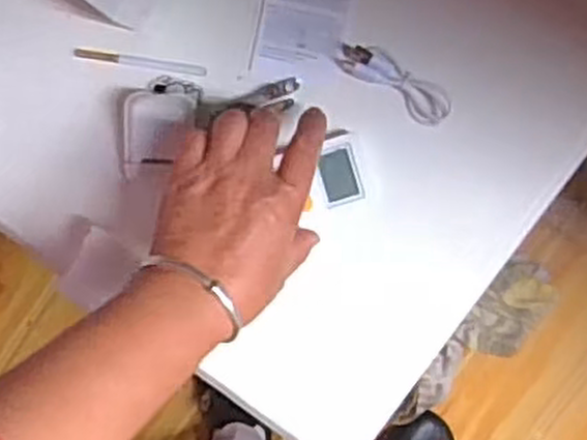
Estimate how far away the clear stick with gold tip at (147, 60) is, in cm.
54.1
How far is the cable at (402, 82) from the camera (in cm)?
51.1
